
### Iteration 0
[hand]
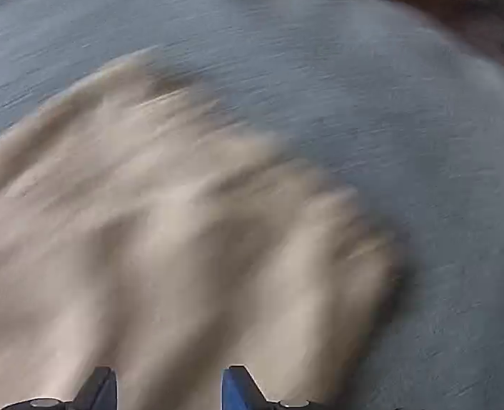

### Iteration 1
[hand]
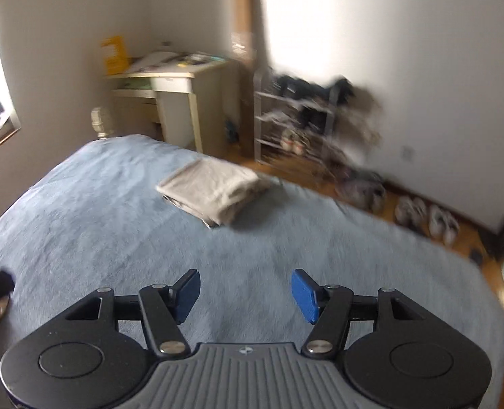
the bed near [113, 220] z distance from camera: 25.2 inches
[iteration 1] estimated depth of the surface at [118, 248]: 22.5 inches
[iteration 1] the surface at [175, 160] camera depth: 33.3 inches
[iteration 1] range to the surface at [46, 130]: 44.2 inches
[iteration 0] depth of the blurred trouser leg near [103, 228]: 8.2 inches
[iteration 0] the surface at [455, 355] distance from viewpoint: 7.9 inches
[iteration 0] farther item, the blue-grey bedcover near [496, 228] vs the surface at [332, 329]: The blue-grey bedcover near [496, 228]
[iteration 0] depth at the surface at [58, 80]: 9.6 inches
